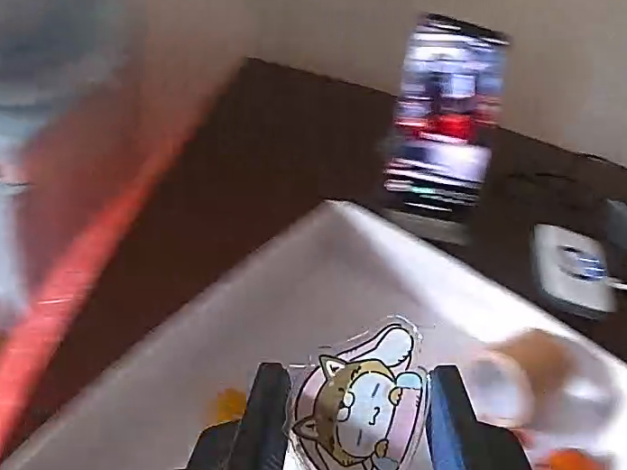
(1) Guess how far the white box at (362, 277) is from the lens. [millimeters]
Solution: 396 mm
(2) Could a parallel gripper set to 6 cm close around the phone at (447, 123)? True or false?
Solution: false
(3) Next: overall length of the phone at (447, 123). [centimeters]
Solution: 16.7 cm
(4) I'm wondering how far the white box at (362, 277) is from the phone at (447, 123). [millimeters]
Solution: 144 mm
